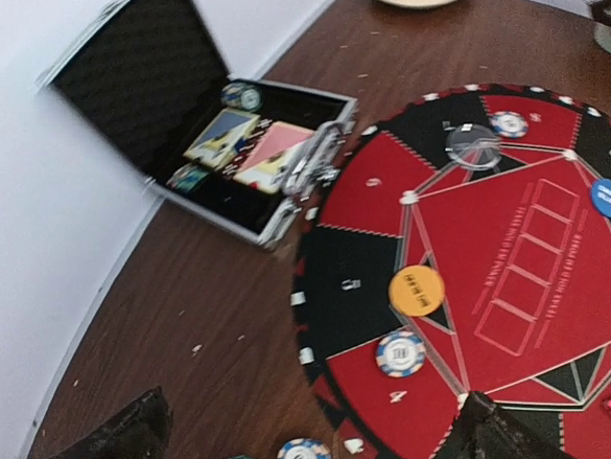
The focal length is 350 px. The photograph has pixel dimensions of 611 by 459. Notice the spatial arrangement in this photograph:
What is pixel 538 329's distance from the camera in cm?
26.0

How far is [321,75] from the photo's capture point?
48.6 centimetres

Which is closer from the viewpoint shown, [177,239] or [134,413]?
[134,413]

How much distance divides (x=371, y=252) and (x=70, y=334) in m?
0.431

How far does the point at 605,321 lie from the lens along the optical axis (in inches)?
9.37

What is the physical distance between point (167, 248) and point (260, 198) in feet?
0.474

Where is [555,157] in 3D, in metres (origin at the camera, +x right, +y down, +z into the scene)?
(0.281, -0.082, 0.322)

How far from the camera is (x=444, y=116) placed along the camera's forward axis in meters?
0.388

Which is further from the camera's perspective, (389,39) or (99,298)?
(389,39)

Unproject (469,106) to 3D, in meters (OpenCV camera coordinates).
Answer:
(0.202, -0.153, 0.385)

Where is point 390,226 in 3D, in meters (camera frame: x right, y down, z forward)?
(0.085, -0.003, 0.349)

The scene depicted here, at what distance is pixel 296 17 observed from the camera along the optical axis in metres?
0.562

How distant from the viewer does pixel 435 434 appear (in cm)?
25.0

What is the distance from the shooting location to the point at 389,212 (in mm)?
355

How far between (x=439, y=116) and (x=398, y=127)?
0.174ft

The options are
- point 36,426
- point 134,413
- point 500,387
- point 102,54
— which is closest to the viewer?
point 134,413

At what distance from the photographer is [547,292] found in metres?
0.270

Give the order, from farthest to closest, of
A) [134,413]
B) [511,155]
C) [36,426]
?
[36,426], [511,155], [134,413]

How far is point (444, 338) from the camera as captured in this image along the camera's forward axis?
11.23 inches

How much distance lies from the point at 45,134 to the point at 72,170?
0.060 meters

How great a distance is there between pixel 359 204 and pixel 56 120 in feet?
1.173

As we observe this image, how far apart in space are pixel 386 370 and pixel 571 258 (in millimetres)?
211

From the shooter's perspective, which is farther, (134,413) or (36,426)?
(36,426)
